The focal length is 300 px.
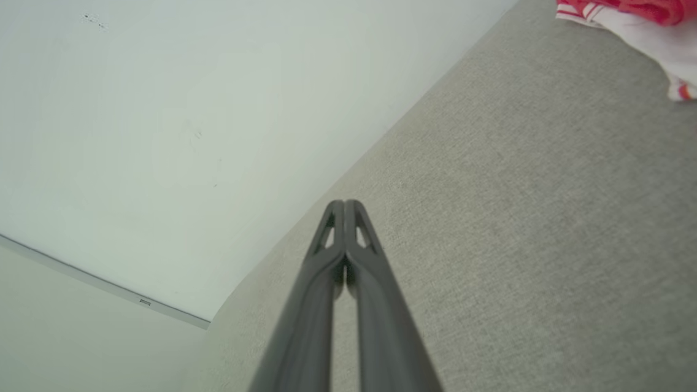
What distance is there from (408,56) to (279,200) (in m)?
0.446

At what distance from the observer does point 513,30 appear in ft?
1.045

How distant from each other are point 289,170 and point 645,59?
61.8 cm

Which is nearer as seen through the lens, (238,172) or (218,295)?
(238,172)

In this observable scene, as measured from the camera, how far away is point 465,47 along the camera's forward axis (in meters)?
0.538

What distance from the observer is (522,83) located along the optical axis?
0.254m

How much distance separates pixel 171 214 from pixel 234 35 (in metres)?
0.510

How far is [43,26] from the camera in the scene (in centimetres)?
51.9

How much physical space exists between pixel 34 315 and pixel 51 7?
0.917m

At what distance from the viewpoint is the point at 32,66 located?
0.563 meters

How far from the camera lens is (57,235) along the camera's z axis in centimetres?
85.2

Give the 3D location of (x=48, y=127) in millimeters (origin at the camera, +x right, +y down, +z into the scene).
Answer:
(-695, -158, 647)

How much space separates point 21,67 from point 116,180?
0.296 metres

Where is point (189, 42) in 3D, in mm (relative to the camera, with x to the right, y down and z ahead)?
(-298, -289, 540)

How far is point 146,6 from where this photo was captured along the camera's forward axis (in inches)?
19.86

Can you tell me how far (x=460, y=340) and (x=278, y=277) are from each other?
1.129 ft

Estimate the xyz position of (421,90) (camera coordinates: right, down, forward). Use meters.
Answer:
(0.143, -0.210, 0.588)

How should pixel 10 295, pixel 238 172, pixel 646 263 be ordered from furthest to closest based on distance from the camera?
pixel 10 295, pixel 238 172, pixel 646 263

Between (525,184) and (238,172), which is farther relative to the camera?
(238,172)

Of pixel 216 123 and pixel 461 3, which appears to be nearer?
pixel 461 3

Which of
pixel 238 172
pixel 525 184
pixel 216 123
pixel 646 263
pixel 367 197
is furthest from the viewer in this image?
pixel 238 172

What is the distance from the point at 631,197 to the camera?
148 mm

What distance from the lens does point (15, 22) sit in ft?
1.687
